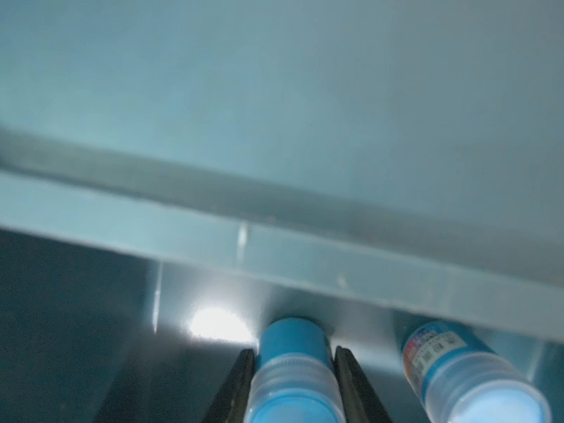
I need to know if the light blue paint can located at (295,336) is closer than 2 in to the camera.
No
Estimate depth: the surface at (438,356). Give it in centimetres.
8.5 cm
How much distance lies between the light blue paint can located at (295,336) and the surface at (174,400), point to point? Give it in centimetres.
7.0 cm
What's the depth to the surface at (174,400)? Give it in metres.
0.111 m
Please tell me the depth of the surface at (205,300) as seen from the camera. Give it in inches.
4.2 in
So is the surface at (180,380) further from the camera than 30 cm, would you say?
No
